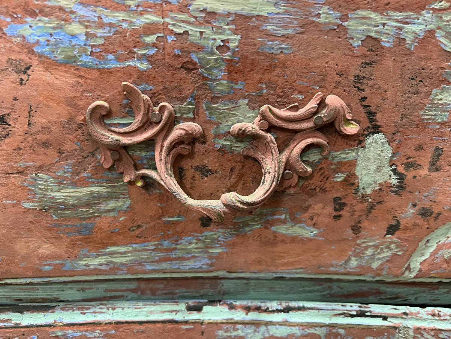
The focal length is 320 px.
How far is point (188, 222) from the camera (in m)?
0.160
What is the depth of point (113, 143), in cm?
14.2
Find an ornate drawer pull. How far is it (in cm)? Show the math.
Position in the image: (187, 132)
Edges: (102, 145), (356, 132)
Size in the image = √((356 - 102)² + (145 - 132)²) = 254 px
Physical size ≈ 11.5 cm
Distance = focal length × physical size / size in the image = 320 × 11.5 / 254 = 14.5 cm
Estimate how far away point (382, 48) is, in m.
0.143
